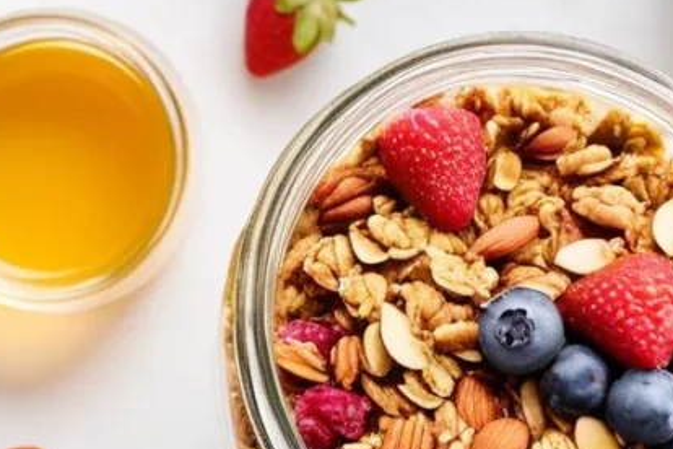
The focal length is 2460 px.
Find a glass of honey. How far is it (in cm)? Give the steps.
Location: (47, 161)
Endpoints: (47, 12), (47, 311)
Size in pixels = 311 - 12 = 299 px
True size ~ 6.8 cm
Distance = focal length * true size / size in pixels = 2460 * 6.8 / 299 = 55.9 cm
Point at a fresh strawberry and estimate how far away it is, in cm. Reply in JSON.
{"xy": [629, 309], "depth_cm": 43.9}
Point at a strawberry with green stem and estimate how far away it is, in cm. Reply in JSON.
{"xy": [291, 13], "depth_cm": 55.8}
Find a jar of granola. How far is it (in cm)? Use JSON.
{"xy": [442, 384], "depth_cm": 45.1}
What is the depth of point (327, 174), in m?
0.473
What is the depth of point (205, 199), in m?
0.566
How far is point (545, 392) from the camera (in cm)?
45.0
